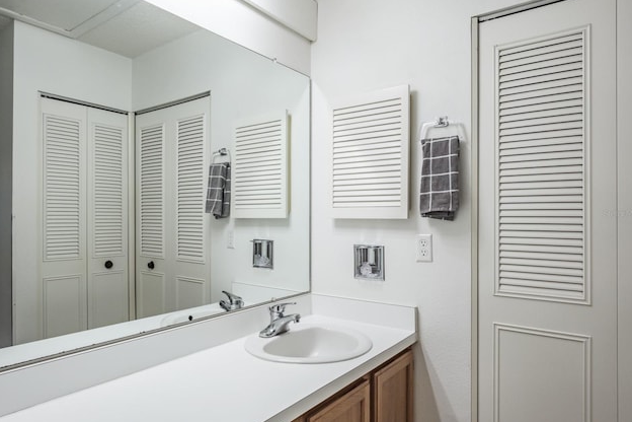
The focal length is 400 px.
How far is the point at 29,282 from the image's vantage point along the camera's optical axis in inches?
42.6

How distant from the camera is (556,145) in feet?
4.74

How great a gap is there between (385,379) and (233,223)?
89cm

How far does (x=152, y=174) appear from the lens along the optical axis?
54.2 inches

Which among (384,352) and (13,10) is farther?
(384,352)

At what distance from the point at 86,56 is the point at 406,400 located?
1.75 m

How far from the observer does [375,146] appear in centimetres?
181

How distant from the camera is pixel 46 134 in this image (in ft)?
3.66

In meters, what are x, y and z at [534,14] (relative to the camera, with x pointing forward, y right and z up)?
(1.49, 0.82, 0.73)

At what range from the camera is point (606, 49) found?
136 centimetres

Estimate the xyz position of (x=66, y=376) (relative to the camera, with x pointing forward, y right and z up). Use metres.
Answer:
(1.11, -0.70, -0.46)

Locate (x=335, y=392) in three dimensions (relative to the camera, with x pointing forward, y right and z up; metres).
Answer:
(1.25, 0.06, -0.57)

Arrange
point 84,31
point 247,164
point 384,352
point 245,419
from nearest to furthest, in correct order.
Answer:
point 245,419 → point 84,31 → point 384,352 → point 247,164

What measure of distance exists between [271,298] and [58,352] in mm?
922

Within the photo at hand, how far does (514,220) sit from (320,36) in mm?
1308

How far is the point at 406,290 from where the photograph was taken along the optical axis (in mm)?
1761

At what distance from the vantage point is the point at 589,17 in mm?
1386

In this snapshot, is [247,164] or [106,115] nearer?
[106,115]

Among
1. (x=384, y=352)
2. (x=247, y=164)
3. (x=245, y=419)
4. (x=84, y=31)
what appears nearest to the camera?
(x=245, y=419)

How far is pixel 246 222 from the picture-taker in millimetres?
1814

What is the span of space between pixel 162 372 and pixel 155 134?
80 centimetres

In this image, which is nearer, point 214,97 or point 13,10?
point 13,10

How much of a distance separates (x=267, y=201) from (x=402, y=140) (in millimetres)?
691
